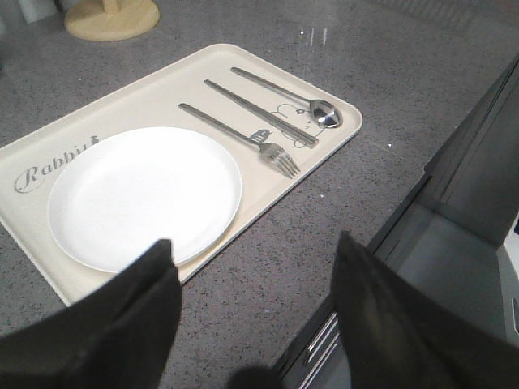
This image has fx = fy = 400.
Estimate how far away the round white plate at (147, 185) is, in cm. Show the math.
Actual size ≈ 18.1 cm
Edge pixels: (48, 209), (241, 186)
Apparent size = sqrt((241 - 48)^2 + (209 - 186)^2) = 194 px
Distance = focal length * actual size / apparent size = 400 * 18.1 / 194 = 37.3 cm
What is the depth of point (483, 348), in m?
0.067
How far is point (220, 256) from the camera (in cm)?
36.3
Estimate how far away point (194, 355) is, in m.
0.305
